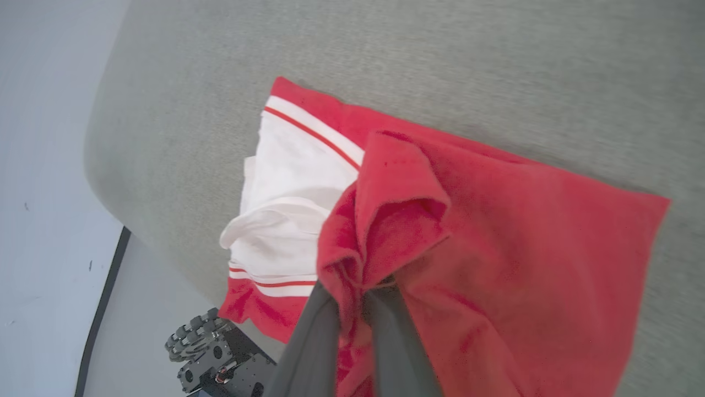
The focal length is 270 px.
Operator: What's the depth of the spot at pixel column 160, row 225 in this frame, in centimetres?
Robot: Approximately 31.2 cm.
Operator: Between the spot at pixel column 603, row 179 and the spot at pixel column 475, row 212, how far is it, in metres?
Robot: Approximately 0.069 m.
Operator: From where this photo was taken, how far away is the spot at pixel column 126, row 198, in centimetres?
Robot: Approximately 35.3 cm.
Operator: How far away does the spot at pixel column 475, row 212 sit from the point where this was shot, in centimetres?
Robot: Approximately 14.3 cm.
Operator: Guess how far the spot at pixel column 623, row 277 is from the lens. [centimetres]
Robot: Approximately 12.5 cm.
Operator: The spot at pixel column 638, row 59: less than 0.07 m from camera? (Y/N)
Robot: N.
